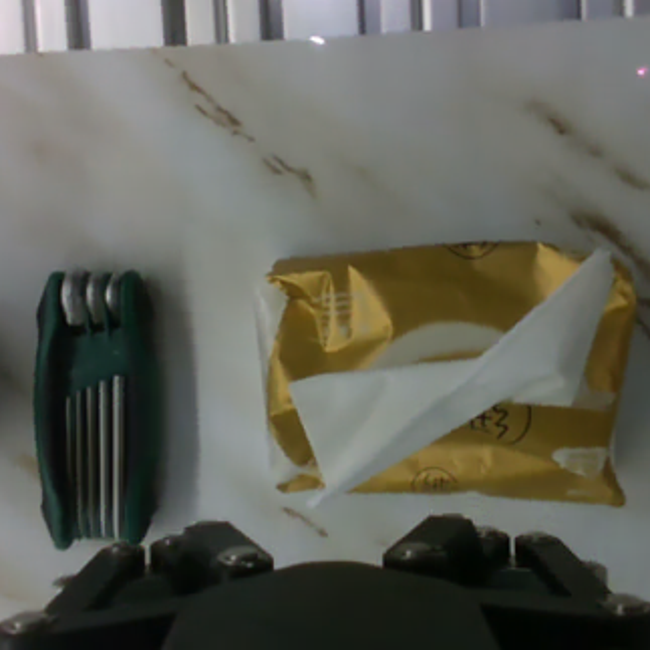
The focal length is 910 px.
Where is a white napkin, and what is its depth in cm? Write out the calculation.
Pixel: (381, 411)
Opposite edges: (311, 444), (598, 321)
Apparent size = sqrt((598 - 311)^2 + (444 - 321)^2) = 312 px
Actual size: about 10.1 cm
Distance from the camera = focal length * actual size / apparent size = 910 * 10.1 / 312 = 29.5 cm
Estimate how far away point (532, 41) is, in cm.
36.0
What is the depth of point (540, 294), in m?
0.323
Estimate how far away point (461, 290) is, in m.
0.324
